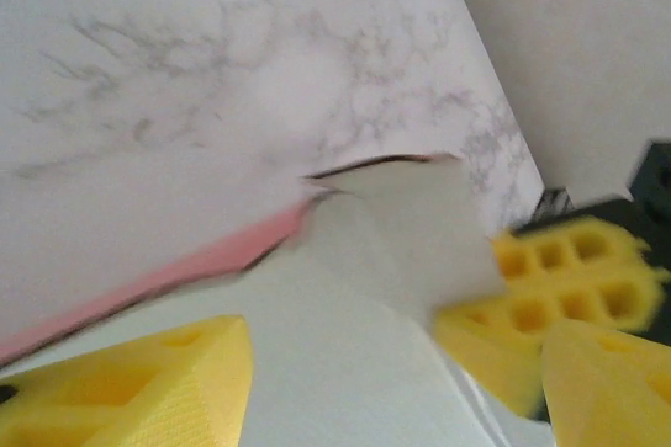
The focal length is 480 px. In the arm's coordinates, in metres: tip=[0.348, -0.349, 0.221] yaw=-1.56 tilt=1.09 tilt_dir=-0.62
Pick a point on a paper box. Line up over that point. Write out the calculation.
Paper box: at (338, 281)
Spot straight below the gripper: (75, 331)
Offset right in the picture ≈ 0.014 m
Offset up in the picture ≈ 0.015 m
Picture right, in the arm's axes = (cos(yaw), sin(yaw)) = (cos(-1.56), sin(-1.56)) = (0.011, -1.000)
Picture up, in the arm's axes = (-sin(yaw), cos(yaw)) = (1.000, 0.011)
Move = offset right * picture right + offset up * picture up = 0.014 * (0.011, -1.000) + 0.015 * (1.000, 0.011) = (0.015, -0.014) m
New position = tip + move = (0.348, -0.349) + (0.015, -0.014) = (0.363, -0.363) m
Distance to move = sqrt(0.015^2 + (-0.014)^2) = 0.021 m
Lined up to begin with (within 0.02 m)? 0.021 >= 0.02, so no
